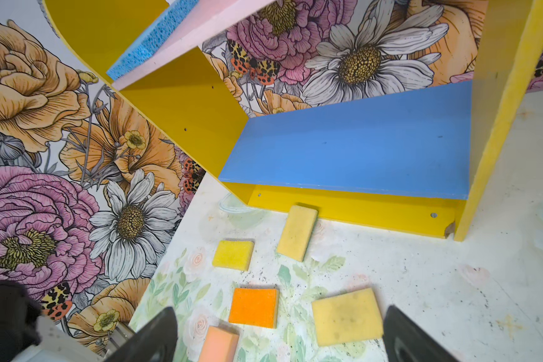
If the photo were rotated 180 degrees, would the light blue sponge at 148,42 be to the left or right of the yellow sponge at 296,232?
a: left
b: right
b

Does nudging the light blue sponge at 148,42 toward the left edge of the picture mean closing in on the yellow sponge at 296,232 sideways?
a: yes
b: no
b

